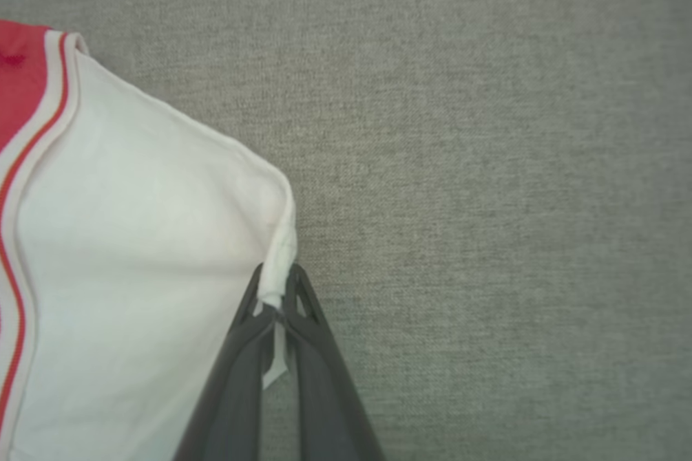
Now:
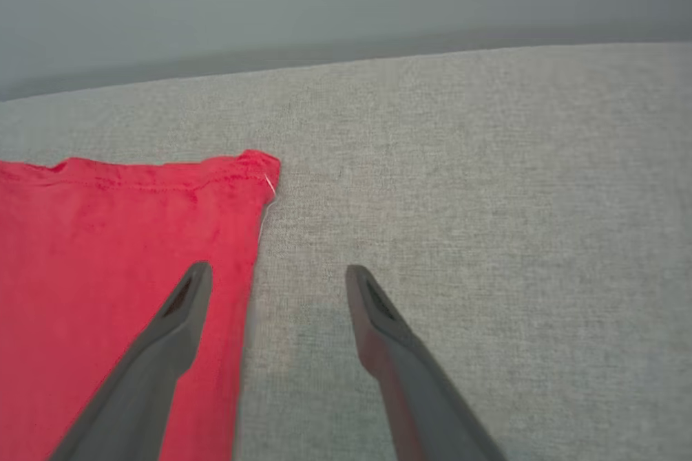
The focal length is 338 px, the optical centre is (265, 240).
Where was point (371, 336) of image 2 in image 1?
on the gripper
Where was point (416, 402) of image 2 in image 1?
on the gripper
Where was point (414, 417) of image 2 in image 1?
on the gripper
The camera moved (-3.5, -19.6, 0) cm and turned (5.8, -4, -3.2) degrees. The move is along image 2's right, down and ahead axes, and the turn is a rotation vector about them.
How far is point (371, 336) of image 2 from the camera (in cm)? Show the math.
Same point in image 1: it moves with the camera, so can't triangulate
Depth by eye: about 8.4 cm
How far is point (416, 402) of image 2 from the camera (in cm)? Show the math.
Same point in image 1: it moves with the camera, so can't triangulate
Depth by eye: about 6.6 cm
